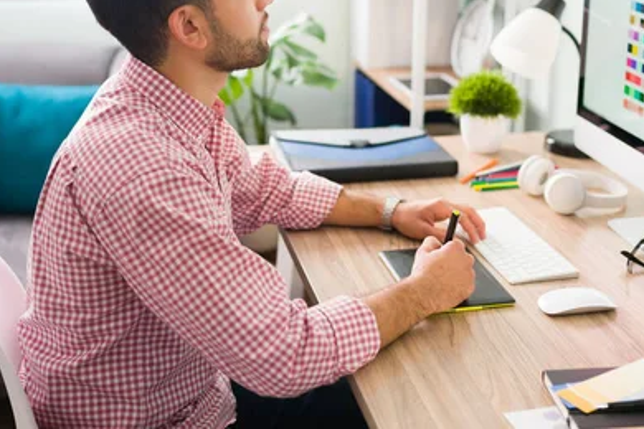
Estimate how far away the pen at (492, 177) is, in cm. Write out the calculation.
Edges: (472, 180), (517, 177)
Physical span across the view ≈ 8.7 cm
Span in the image = √((517 − 472)² + (180 − 177)²) = 45 px
Focal length ≈ 950 px
Distance from the camera = focal length × physical span / span in the image = 950 × 8.7 / 45 = 183.7 cm
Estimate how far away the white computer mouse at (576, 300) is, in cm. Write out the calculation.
Edges: (537, 305), (609, 298)
Physical span across the view ≈ 10.1 cm
Span in the image = √((609 − 537)² + (305 − 298)²) = 72 px
Distance from the camera = focal length × physical span / span in the image = 950 × 10.1 / 72 = 133.3 cm
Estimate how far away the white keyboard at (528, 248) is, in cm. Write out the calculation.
Edges: (481, 209), (564, 279)
Physical span across the view ≈ 17.2 cm
Span in the image = √((564 − 481)² + (279 − 209)²) = 109 px
Distance from the camera = focal length × physical span / span in the image = 950 × 17.2 / 109 = 149.9 cm
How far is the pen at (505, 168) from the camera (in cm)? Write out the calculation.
Edges: (482, 173), (522, 164)
Physical span across the view ≈ 8.1 cm
Span in the image = √((522 − 482)² + (173 − 164)²) = 41 px
Distance from the camera = focal length × physical span / span in the image = 950 × 8.1 / 41 = 187.7 cm
